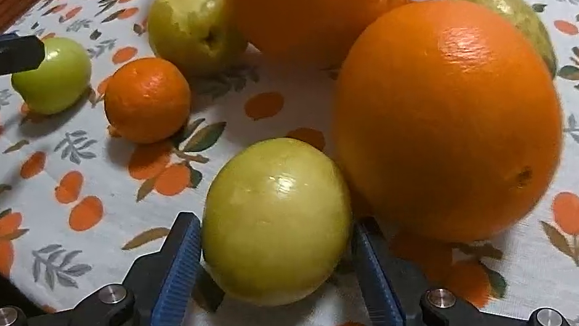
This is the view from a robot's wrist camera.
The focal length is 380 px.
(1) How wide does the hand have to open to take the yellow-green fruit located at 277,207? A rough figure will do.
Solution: Around 5 cm across.
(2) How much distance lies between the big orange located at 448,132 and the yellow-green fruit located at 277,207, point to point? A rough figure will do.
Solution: About 5 cm apart.
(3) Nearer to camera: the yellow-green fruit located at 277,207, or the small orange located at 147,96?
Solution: That's the yellow-green fruit.
